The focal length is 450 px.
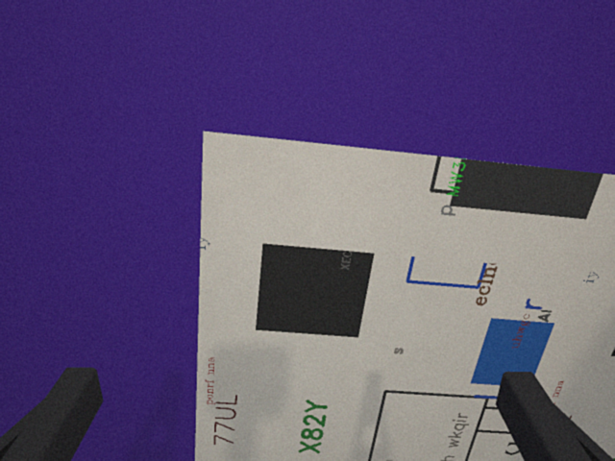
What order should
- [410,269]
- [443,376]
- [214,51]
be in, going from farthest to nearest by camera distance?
[443,376] > [410,269] > [214,51]

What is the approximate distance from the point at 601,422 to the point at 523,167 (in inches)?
5.95

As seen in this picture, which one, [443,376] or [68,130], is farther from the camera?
[443,376]

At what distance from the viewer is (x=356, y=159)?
0.576ft

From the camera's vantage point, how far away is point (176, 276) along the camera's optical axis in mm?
193

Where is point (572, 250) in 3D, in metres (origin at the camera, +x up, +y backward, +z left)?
(-0.008, -0.194, -0.114)

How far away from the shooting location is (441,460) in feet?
0.790

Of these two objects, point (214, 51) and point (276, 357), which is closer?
point (214, 51)

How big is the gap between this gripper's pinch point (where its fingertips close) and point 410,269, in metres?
0.111

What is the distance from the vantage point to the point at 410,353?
21.3cm

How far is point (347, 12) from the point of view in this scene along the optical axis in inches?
6.12

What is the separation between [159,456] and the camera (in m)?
0.233

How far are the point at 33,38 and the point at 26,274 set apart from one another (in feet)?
0.308

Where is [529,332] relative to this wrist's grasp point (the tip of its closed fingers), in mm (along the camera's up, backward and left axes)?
(-15, -115, -105)

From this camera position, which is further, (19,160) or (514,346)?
(514,346)

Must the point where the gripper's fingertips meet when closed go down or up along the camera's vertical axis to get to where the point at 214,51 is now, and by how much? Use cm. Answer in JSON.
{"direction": "up", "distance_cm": 9.6}

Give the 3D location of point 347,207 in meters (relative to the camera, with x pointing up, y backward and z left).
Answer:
(0.009, -0.183, -0.016)

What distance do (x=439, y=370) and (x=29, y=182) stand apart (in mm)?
195

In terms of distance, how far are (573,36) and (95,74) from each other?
0.170 meters

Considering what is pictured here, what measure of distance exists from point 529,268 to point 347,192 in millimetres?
88

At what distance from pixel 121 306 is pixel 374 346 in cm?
11.5

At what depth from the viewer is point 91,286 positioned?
193mm

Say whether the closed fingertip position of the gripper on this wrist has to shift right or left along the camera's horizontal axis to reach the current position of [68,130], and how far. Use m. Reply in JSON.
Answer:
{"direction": "left", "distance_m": 0.087}

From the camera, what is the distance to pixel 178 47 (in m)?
0.158

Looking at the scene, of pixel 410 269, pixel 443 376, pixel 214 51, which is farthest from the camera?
pixel 443 376

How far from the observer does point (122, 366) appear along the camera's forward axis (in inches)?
8.26

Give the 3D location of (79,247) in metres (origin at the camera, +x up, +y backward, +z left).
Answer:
(-0.007, -0.186, 0.094)
